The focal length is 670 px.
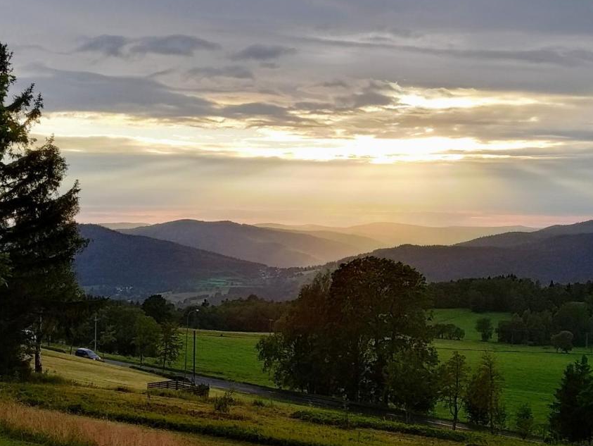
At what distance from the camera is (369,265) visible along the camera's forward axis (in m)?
57.7

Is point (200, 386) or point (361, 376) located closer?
point (200, 386)

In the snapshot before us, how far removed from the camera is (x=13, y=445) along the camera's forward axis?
15.4 metres

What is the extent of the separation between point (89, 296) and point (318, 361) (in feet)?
90.3

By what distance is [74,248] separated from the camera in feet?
111

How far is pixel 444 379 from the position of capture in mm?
52924

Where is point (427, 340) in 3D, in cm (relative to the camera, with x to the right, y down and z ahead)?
(1100, 986, 5602)

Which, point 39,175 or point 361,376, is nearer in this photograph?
point 39,175

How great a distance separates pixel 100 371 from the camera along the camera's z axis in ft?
180

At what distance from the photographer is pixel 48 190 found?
33.2 meters

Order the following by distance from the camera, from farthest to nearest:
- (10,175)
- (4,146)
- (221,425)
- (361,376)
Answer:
(361,376) → (10,175) → (221,425) → (4,146)

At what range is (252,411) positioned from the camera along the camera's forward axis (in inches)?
1317

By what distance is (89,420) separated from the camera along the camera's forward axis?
20.8 metres

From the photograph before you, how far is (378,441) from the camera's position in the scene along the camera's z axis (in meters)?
25.8

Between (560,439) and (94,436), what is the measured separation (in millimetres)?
48891

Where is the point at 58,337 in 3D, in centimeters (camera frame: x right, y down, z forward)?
(-1573, 760, 4511)

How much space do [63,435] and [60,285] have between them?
19.7 meters

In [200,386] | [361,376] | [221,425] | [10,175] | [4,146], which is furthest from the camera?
[361,376]

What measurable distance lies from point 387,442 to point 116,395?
13846 mm

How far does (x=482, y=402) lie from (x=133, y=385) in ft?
94.2

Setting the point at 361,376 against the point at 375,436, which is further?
the point at 361,376

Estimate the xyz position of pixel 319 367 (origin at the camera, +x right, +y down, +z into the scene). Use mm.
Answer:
(2170, 13321, 62019)

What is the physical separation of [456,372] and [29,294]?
113 feet
